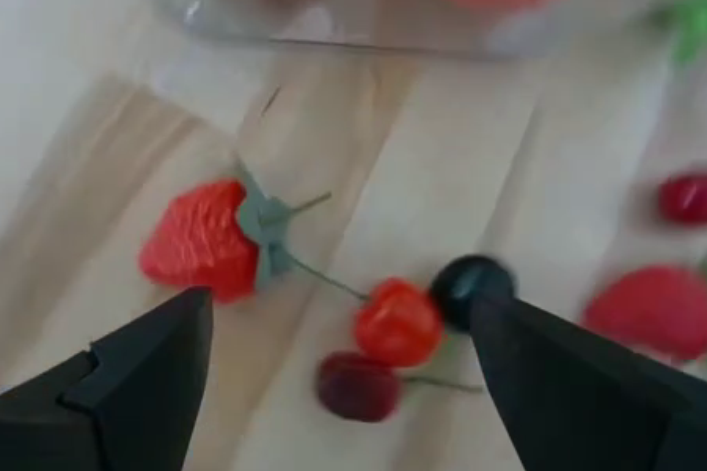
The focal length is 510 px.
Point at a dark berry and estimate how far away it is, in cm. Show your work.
Pixel: (473, 278)
Edges: (440, 310), (501, 266)
Apparent span = √((501 − 440)² + (310 − 266)²) = 75 px
Physical span ≈ 2.2 cm
Distance = focal length × physical span / apparent span = 510 × 2.2 / 75 = 15.0 cm
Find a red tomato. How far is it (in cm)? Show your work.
Pixel: (399, 325)
Edges: (363, 306), (437, 343)
Apparent span = √((437 − 363)² + (343 − 306)²) = 83 px
Physical span ≈ 2.4 cm
Distance = focal length × physical span / apparent span = 510 × 2.4 / 83 = 14.7 cm
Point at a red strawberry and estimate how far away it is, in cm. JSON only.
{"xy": [655, 311], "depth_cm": 15.5}
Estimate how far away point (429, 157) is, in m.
0.17
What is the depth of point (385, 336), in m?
0.14
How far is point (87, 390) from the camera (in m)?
0.06
